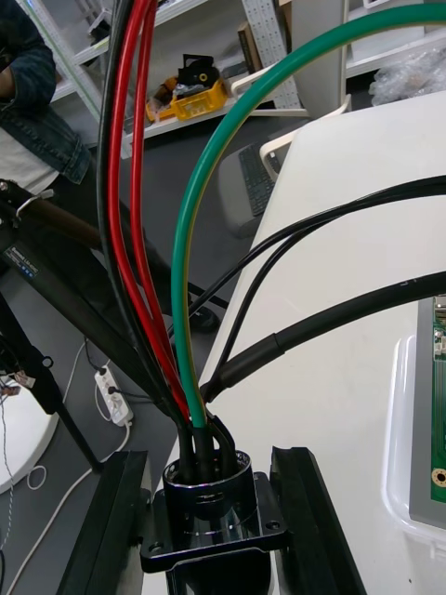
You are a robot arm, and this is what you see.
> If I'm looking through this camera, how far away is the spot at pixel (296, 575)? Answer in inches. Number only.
2.8
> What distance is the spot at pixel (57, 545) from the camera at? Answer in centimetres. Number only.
140.2
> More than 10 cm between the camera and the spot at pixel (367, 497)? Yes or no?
Yes
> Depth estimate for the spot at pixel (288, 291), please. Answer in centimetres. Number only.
53.5
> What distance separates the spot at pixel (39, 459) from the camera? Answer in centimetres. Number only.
171.5
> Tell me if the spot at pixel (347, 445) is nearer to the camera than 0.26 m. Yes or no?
No
